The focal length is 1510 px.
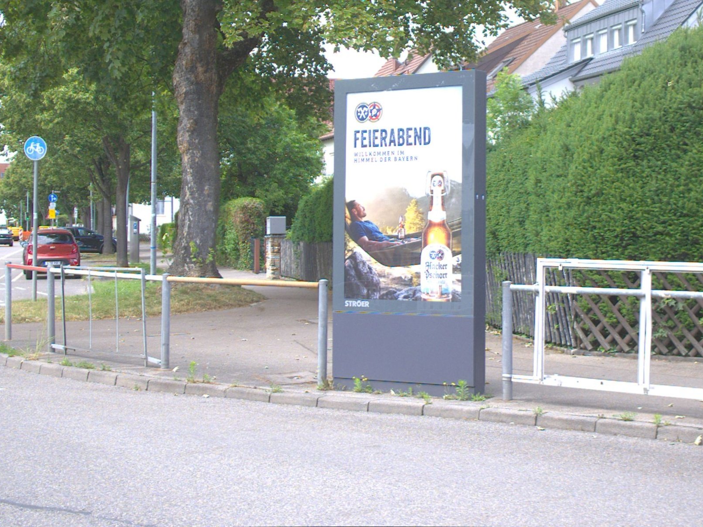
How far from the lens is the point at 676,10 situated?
51.7 metres

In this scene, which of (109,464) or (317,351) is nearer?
(109,464)

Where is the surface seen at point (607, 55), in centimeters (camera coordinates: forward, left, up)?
(5467, -932, 749)

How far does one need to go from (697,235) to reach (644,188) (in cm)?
67

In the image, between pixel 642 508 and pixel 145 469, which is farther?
pixel 145 469

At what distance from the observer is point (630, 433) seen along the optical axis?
412 inches

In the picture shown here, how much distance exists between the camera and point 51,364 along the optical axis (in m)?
15.1

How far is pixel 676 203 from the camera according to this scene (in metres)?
14.0

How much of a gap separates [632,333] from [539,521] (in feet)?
24.2

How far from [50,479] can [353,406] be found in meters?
3.49

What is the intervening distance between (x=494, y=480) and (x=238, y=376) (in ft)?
16.7

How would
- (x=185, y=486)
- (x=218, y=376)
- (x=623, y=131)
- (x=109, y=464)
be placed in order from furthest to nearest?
1. (x=623, y=131)
2. (x=218, y=376)
3. (x=109, y=464)
4. (x=185, y=486)

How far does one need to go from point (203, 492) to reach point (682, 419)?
3797mm

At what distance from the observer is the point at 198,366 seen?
1333 centimetres

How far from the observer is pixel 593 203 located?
14551 mm

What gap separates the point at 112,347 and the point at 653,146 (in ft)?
21.0

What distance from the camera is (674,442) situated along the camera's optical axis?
10193 millimetres

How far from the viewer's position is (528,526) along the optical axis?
25.0 ft

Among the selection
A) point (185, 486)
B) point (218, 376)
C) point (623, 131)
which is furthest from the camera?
point (623, 131)

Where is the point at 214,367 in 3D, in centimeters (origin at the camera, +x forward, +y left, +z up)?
(1445, 132, -99)

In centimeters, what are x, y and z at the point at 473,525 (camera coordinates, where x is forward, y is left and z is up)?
(766, -62, -132)

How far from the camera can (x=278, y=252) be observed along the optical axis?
42.6 meters

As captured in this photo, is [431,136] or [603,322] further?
[603,322]
